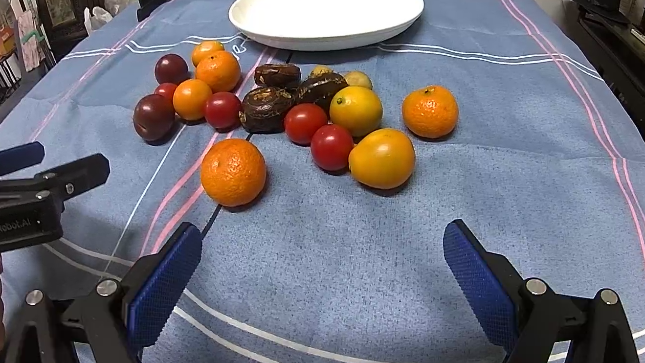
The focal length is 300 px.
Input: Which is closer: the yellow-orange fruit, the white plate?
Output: the yellow-orange fruit
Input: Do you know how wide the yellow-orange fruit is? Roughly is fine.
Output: around 4 cm
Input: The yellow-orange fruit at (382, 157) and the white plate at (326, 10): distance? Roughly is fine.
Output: around 31 cm
